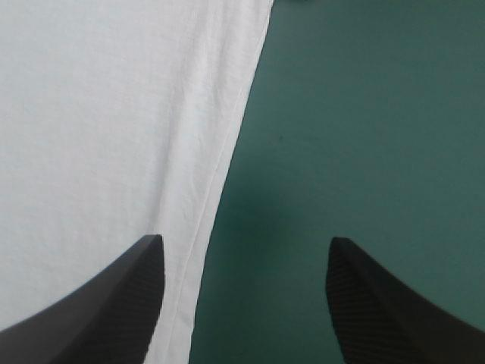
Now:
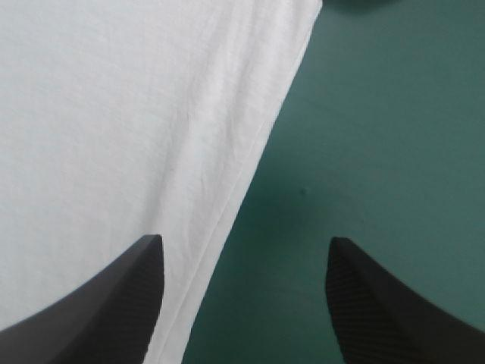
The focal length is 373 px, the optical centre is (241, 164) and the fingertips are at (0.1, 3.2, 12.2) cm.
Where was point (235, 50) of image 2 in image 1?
[213, 35]
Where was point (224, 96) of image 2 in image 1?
[209, 71]
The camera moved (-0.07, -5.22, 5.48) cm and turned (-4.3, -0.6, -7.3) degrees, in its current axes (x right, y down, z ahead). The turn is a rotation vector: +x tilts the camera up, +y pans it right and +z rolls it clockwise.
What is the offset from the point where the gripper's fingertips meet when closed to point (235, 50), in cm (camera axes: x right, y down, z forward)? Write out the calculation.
Same point in image 1: (213, 35)
Lens distortion: small
Corrected for the turn = (213, 35) rotated by (4.3, 0.6, 7.3) degrees = (235, 1)
Parallax in y = 1 - 50 = -49 px
Pixels from centre = 1 - 164 = -163 px
Depth = (focal length · move down - pixels from centre · move ahead) / parallax = (373 · (-5.22) - (-163) · 5.48) / (-49) = (-1947.06 - (-893.24)) / (-49) = -1053.82 / (-49) = 21.5 cm
Right of the camera = (x - centre x) · depth / focal length = (235 - 241) · 21.5 / 373 = -0.3 cm
Down from the camera = (y - centre y) · depth / focal length = (50 - 164) · 21.5 / 373 = -6.6 cm
From the fingertips = (right, down, depth) - fingertips = (-0.3, -6.6, 21.5) - (0.1, 3.2, 12.2) = (-0.4, -9.8, 9.3) cm
Would the fingertips close on that exact spot? no
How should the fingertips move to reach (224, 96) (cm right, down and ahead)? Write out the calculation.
Same point in image 1: (209, 71)
Lens distortion: small
Corrected for the turn = (209, 71) rotated by (4.3, 0.6, 7.3) degrees = (226, 38)
Parallax in y = 38 - 96 = -58 px
Pixels from centre = 38 - 164 = -126 px
Depth = (focal length · move down - pixels from centre · move ahead) / parallax = (373 · (-5.22) - (-126) · 5.48) / (-58) = (-1947.06 - (-690.48)) / (-58) = -1256.58 / (-58) = 21.7 cm
Right of the camera = (x - centre x) · depth / focal length = (224 - 241) · 21.7 / 373 = -1.0 cm
Down from the camera = (y - centre y) · depth / focal length = (96 - 164) · 21.7 / 373 = -4.0 cm
From the fingertips = (right, down, depth) - fingertips = (-1.0, -4.0, 21.7) - (0.1, 3.2, 12.2) = (-1.1, -7.2, 9.5) cm
Would the fingertips close on that exact spot? no
